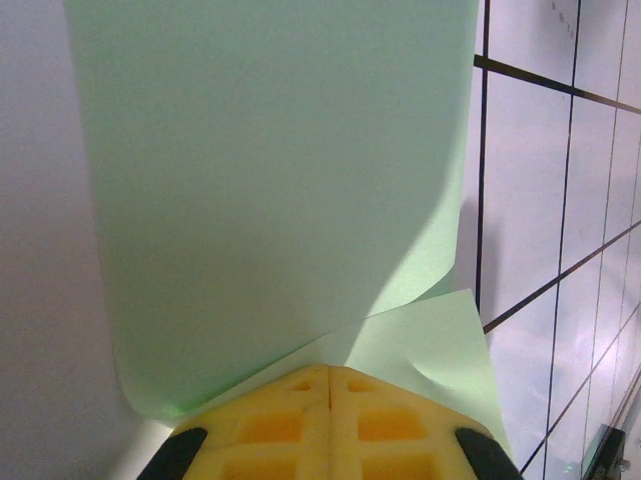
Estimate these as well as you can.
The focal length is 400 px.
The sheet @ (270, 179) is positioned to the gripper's left.
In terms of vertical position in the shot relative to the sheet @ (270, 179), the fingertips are further down.
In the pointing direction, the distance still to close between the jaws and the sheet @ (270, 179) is 0.008 m.
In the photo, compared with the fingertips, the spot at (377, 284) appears higher.
